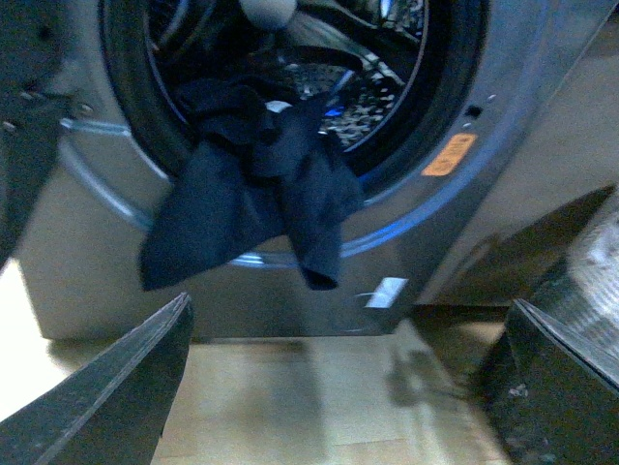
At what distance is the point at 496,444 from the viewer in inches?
26.52

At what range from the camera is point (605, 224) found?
532 mm

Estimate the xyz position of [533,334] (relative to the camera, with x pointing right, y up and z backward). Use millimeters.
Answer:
(52, -22, -88)

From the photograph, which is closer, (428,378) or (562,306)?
(562,306)

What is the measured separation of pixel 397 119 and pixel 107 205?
0.373 metres

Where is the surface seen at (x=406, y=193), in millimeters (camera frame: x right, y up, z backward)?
(129, 59, -510)

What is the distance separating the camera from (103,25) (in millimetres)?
322

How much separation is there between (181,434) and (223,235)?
316 millimetres

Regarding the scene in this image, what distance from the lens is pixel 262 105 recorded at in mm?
438

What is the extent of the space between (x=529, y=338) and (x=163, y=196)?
1.395 feet

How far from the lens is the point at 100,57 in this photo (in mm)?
337

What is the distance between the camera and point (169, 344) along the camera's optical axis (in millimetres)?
84

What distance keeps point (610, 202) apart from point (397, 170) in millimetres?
320

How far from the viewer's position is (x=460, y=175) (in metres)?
0.499

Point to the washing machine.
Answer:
(97,262)

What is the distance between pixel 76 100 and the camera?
1.168 ft

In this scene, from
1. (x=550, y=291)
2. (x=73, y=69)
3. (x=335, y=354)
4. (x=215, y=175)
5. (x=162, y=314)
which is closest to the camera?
(x=162, y=314)

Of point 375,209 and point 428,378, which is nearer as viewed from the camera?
point 375,209
